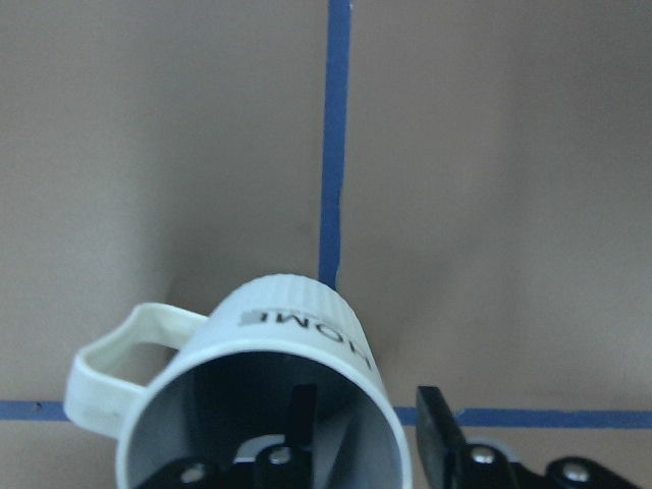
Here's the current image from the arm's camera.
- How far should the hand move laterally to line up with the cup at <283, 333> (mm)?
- left 27 mm
